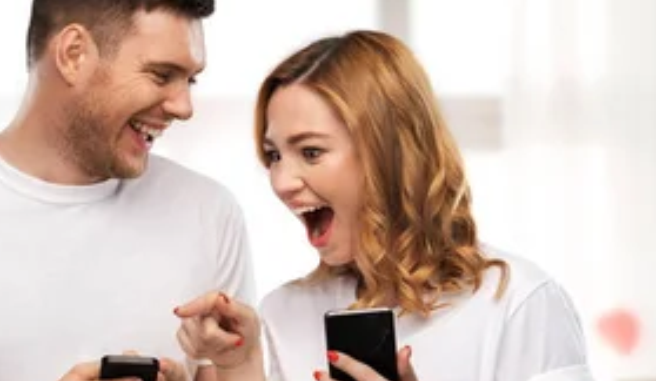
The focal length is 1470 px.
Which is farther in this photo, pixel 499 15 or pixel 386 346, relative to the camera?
pixel 499 15

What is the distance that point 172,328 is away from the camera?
164 centimetres

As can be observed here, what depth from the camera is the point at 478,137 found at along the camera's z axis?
11.2ft

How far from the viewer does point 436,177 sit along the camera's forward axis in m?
1.57

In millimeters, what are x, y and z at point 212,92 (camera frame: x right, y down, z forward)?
(-260, -220, 3327)

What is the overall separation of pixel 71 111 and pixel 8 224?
0.52ft

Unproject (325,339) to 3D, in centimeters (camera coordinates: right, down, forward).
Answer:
(0, 15, 149)

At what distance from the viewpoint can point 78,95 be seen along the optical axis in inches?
66.8

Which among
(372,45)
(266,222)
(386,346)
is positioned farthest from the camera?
(266,222)

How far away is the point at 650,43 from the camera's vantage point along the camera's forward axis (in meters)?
3.49

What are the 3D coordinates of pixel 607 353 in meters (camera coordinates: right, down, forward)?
(0.63, 0.37, 3.32)

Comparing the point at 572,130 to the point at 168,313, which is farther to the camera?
the point at 572,130

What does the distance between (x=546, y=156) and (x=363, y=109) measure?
6.18ft

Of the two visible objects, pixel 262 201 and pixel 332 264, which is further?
pixel 262 201

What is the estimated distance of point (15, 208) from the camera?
1642 millimetres

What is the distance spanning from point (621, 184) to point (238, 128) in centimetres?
90

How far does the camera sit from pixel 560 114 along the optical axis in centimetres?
342

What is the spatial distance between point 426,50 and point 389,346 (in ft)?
7.11

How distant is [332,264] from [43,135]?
383mm

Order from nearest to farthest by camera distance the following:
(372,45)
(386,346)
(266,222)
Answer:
1. (386,346)
2. (372,45)
3. (266,222)

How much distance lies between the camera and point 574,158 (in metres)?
3.39

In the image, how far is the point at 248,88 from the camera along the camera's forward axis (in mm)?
3352

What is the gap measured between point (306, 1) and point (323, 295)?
1952mm
